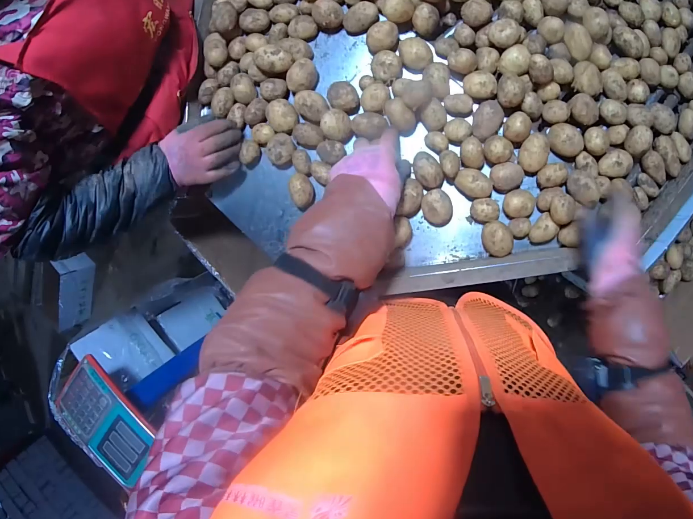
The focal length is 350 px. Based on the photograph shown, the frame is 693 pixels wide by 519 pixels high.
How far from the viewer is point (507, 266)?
445 mm

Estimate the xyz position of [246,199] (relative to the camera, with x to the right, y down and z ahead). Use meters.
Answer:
(-0.174, -0.102, 0.581)

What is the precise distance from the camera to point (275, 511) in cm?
14.0

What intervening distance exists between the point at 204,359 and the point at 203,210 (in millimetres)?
696

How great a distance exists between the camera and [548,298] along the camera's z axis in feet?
3.73

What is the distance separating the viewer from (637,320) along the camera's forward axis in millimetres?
281

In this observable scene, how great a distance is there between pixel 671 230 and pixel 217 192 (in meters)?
0.77

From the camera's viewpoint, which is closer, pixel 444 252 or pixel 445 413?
pixel 445 413

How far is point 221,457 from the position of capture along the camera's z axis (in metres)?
0.19

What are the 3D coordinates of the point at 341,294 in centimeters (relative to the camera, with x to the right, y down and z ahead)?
(-0.5, 3.6, 36.7)

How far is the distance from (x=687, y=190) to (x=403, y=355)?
0.51 m

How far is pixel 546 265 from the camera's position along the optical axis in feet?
1.43

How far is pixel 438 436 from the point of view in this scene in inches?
7.19

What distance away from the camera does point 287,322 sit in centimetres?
31.9

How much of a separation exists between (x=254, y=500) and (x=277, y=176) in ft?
1.62

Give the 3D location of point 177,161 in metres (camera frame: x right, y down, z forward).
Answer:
(-0.260, -0.146, 0.470)

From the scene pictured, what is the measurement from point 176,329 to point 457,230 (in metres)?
0.80

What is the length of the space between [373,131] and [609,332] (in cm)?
40.3

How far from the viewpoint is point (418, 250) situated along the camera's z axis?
526mm
